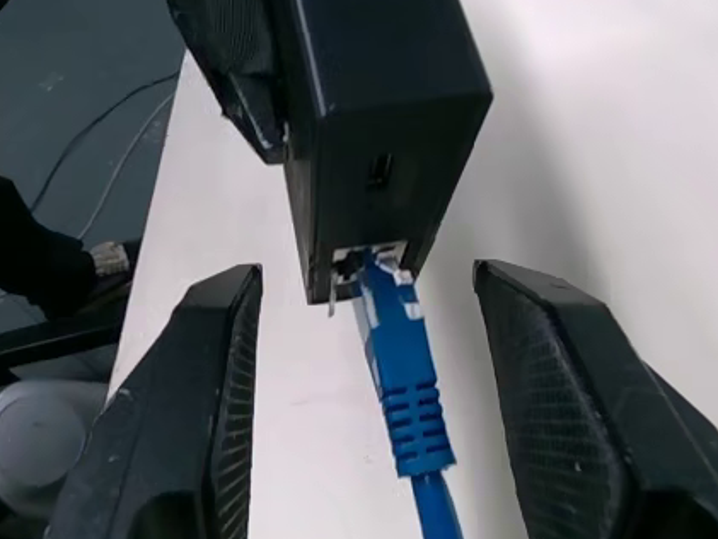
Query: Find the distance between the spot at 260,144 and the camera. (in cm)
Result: 9.8 centimeters
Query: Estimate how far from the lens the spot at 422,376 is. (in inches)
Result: 3.9 inches
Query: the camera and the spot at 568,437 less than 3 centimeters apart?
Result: no
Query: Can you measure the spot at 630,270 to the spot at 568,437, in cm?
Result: 17.4 centimeters
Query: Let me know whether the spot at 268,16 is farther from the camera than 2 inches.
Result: yes
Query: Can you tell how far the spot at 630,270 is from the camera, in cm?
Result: 23.1 centimeters
